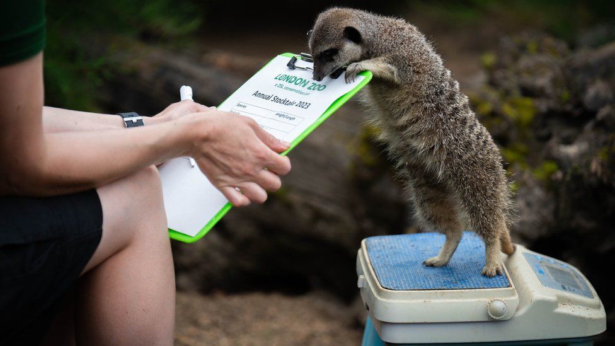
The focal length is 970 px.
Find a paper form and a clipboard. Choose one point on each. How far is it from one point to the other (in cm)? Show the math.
Paper form: at (270, 112), depth: about 104.1 cm
Clipboard: at (293, 144), depth: about 97.7 cm
Difference in the image plane: about 4.4 cm
Depth difference = 104.1 - 97.7 = 6.4 cm
Straight-line distance = sqrt(difference in the image plane^2 + depth difference^2) = sqrt(4.4^2 + 6.4^2) = 7.8 cm
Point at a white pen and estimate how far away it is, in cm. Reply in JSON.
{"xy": [187, 96], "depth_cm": 111.1}
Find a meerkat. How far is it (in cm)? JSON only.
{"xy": [421, 128], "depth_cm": 109.6}
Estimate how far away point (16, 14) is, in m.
0.807
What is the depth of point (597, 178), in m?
1.315
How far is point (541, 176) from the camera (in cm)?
145.0
